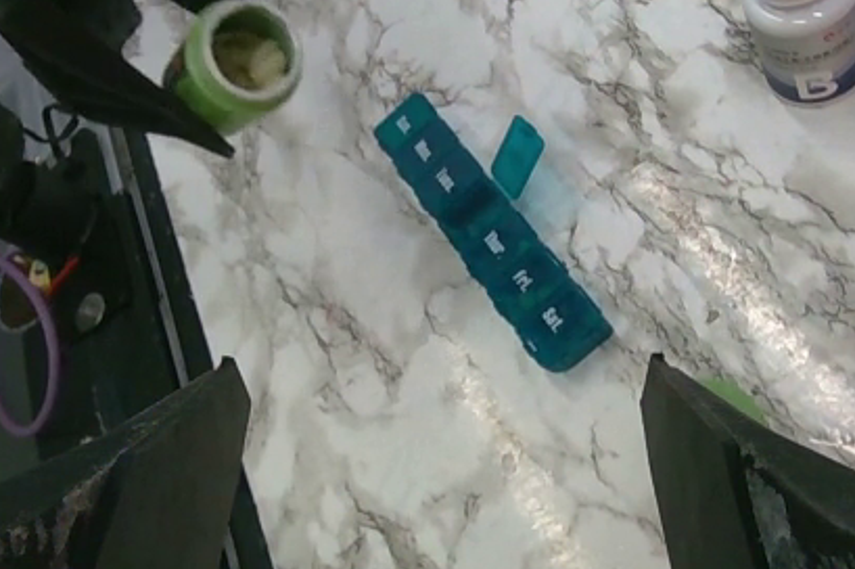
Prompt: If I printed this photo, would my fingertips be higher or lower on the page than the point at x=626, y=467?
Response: In the photo, the fingertips appear higher than the point at x=626, y=467.

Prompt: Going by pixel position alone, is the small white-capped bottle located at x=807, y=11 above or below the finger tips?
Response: The small white-capped bottle located at x=807, y=11 appears above the finger tips in the image.

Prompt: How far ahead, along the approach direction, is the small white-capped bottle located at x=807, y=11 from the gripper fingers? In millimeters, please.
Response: 227 mm or so.

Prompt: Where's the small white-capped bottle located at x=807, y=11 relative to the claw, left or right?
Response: The small white-capped bottle located at x=807, y=11? right.

